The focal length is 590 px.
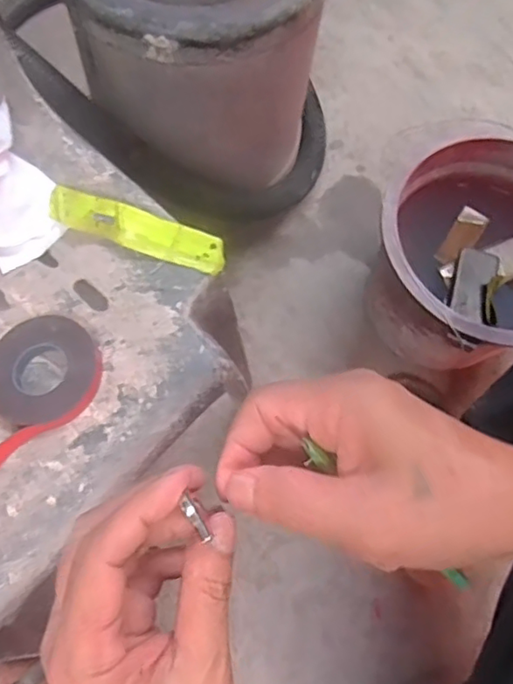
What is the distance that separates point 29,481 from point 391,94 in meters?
0.87

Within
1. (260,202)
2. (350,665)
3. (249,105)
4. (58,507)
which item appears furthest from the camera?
(260,202)

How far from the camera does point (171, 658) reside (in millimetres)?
233

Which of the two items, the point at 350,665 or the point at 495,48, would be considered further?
the point at 495,48

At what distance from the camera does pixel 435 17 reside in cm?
104.8

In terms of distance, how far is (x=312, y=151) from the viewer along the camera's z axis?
0.90 metres

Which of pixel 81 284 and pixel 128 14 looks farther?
pixel 128 14

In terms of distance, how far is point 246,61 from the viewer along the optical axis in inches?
22.86

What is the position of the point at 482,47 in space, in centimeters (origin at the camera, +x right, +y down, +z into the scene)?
(38.5, -50.4, 104.3)

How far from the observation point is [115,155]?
70.8 centimetres

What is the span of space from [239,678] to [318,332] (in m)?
0.46

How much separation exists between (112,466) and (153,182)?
0.48 metres

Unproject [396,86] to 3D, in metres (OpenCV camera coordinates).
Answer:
(0.229, -0.423, 1.000)

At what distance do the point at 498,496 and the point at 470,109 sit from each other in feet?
3.08

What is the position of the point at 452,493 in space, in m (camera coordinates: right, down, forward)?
(0.072, 0.056, 0.222)

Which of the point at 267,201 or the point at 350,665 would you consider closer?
the point at 350,665

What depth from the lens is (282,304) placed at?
88.1 cm

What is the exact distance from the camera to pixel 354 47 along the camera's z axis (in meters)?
1.02

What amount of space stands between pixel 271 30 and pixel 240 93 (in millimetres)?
78

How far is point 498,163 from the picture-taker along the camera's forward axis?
2.490ft

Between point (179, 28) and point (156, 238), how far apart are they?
0.23 meters

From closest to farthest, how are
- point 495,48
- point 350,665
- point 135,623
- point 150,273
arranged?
point 135,623 < point 150,273 < point 350,665 < point 495,48

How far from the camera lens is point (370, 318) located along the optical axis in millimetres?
867
